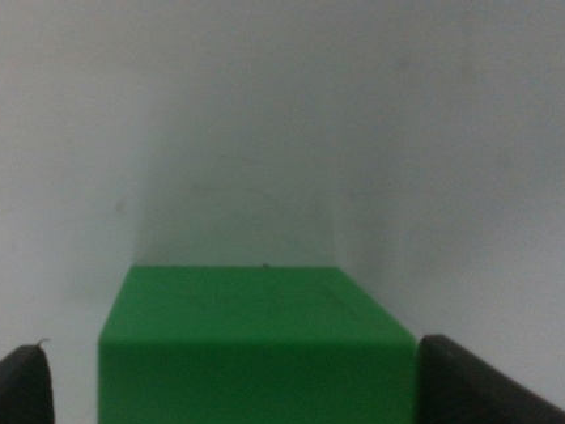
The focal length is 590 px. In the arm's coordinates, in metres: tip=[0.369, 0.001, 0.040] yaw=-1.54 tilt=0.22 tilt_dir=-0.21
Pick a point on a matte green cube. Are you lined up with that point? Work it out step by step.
Matte green cube: at (253, 367)
Where the gripper would land: (235, 380)
Gap right in the image ≈ 0.001 m
Gap up in the image ≈ 0.012 m
Image right, in the arm's axes = (cos(yaw), sin(yaw)) = (cos(-1.54), sin(-1.54)) = (0.031, -1.000)
Image up, in the arm's axes = (-sin(yaw), cos(yaw)) = (1.000, 0.031)
Move = gap right * image right + gap up * image up = 0.001 * (0.031, -1.000) + 0.012 * (1.000, 0.031) = (0.012, -0.001) m
Goal = tip + move = (0.369, 0.001) + (0.012, -0.001) = (0.381, 0.000) m
Distance to move = sqrt(0.012^2 + (-0.001)^2) = 0.012 m
Lined up (within 0.02 m)? 0.012 < 0.02, so yes
